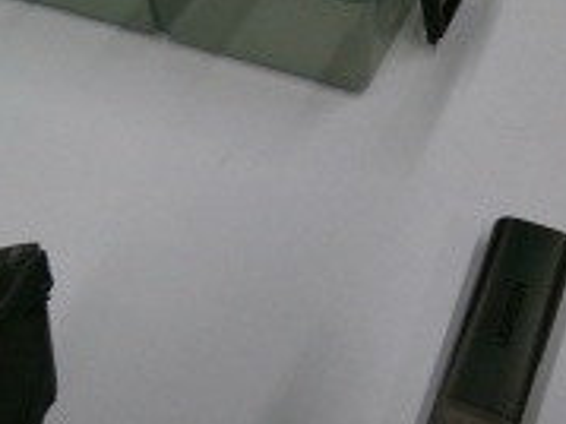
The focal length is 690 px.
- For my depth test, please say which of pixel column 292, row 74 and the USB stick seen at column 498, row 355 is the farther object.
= pixel column 292, row 74
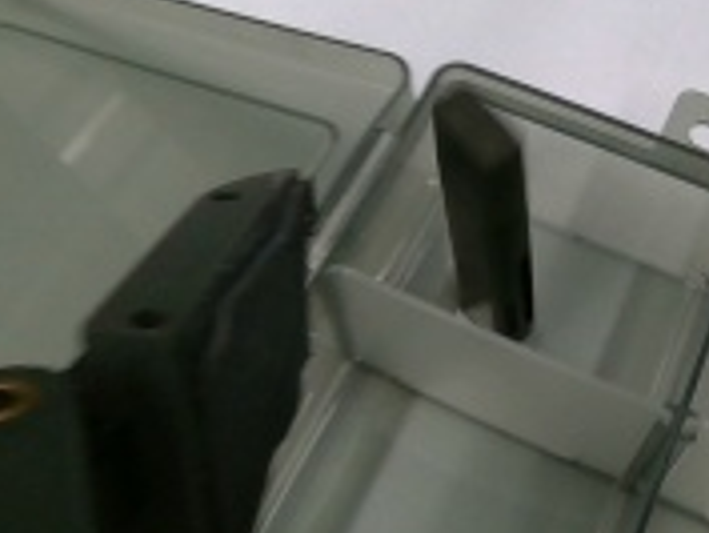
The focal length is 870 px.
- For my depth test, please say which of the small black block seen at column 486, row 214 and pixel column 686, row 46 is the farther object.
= pixel column 686, row 46
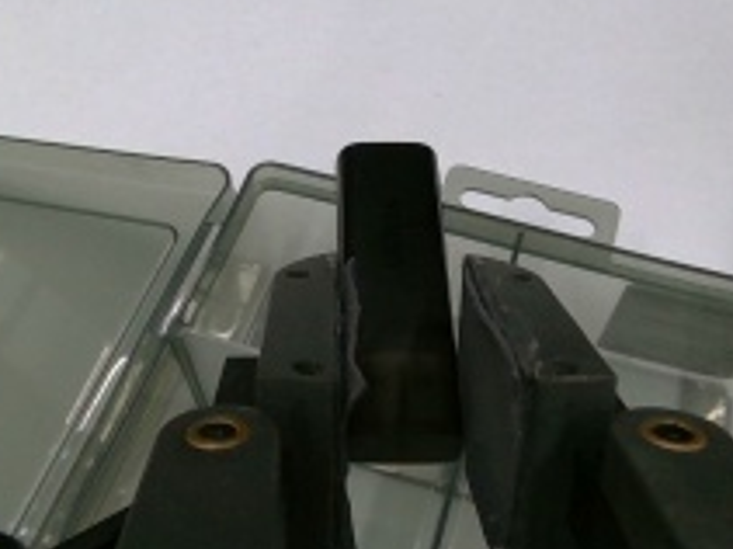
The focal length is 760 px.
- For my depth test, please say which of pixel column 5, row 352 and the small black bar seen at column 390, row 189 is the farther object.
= pixel column 5, row 352
